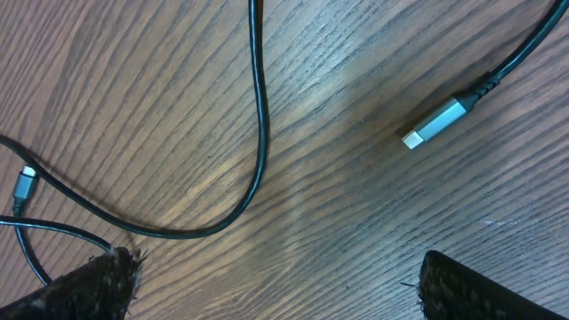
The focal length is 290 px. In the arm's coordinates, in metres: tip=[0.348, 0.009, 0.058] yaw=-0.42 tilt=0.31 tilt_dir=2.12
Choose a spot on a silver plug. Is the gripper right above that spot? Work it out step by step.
Silver plug: pixel (434, 124)
Going straight down, the gripper lands at: (313, 193)
Gap right in the image: about 0.053 m
Gap up in the image: about 0.041 m
Image right, in the arm's axes = (cos(yaw), sin(yaw)) = (cos(-0.42), sin(-0.42)) = (0.913, -0.408)
Image up, in the arm's axes = (-sin(yaw), cos(yaw)) = (0.408, 0.913)
Move = gap right * image right + gap up * image up = 0.053 * (0.913, -0.408) + 0.041 * (0.408, 0.913) = (0.065, 0.016) m
Goal = tip + move = (0.348, 0.009) + (0.065, 0.016) = (0.413, 0.025) m
Distance to move = sqrt(0.065^2 + 0.016^2) = 0.067 m
Lined up (within 0.02 m)? 0.067 >= 0.02, so no
